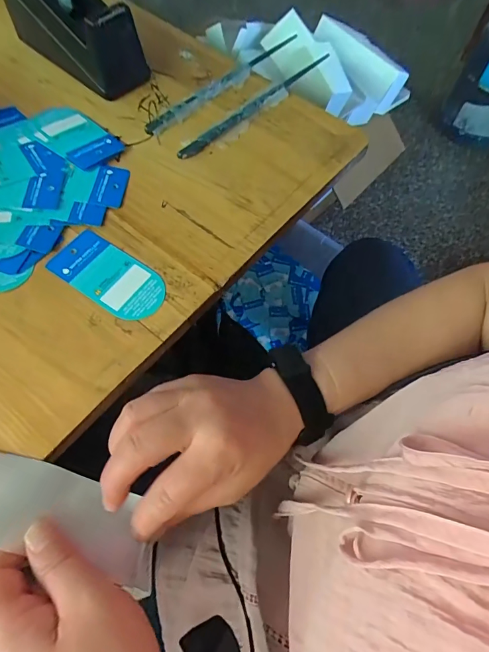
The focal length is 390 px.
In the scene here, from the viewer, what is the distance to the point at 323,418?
0.293m

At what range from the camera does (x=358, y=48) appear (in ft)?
3.181

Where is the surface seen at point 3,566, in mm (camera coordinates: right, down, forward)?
(-131, 131, 212)

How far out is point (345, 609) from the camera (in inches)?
7.55

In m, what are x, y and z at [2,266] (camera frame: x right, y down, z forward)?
(-0.186, -0.046, 0.301)

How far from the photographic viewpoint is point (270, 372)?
0.301m

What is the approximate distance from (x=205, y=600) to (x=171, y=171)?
0.397m

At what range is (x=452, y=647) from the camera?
15.0 centimetres

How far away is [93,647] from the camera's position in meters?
0.184

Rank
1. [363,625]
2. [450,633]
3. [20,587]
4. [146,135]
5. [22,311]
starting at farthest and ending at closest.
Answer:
[146,135] → [22,311] → [20,587] → [363,625] → [450,633]

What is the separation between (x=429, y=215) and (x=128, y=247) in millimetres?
1291

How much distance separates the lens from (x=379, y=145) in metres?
1.011

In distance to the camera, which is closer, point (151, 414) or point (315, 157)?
point (151, 414)

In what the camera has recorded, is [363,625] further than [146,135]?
No

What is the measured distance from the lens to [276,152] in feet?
1.240

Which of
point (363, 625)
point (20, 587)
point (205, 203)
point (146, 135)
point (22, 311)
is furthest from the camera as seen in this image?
point (146, 135)

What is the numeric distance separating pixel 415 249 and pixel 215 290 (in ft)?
3.779

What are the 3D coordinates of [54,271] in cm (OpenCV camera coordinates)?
(-14.8, -4.2, 30.4)

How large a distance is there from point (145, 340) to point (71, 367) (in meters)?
0.053

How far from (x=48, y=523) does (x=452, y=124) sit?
1.793 m

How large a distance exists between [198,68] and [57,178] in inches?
8.65

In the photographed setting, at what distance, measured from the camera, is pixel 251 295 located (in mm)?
955

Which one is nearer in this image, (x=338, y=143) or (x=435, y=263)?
(x=338, y=143)
